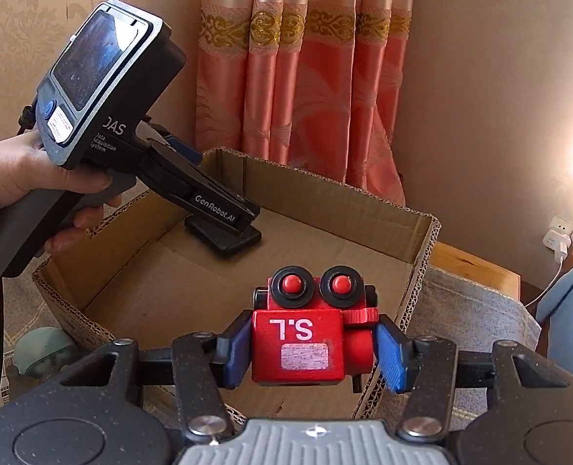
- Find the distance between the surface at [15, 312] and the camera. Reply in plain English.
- The surface at [15, 312] is at a depth of 28.3 centimeters.
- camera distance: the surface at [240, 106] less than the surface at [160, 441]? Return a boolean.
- false
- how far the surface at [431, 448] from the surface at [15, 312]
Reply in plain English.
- The vector from the surface at [431, 448] to the surface at [15, 312] has a length of 38.0 centimeters.
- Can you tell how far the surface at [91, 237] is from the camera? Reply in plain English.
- From the look of it, the surface at [91, 237] is 27.3 centimeters from the camera.
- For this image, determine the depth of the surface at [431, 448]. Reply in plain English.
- From the look of it, the surface at [431, 448] is 4.9 centimeters from the camera.
